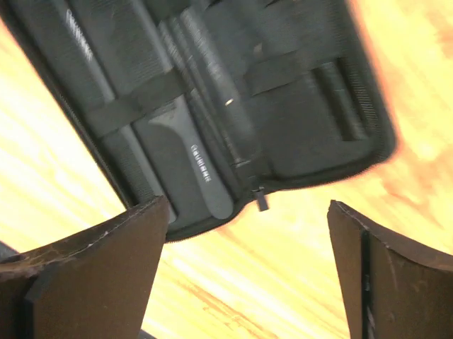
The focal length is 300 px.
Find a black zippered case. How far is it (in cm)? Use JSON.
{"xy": [216, 93], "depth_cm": 22.2}
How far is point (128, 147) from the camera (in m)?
0.227
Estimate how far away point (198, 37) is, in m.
0.211
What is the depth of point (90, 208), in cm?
24.7
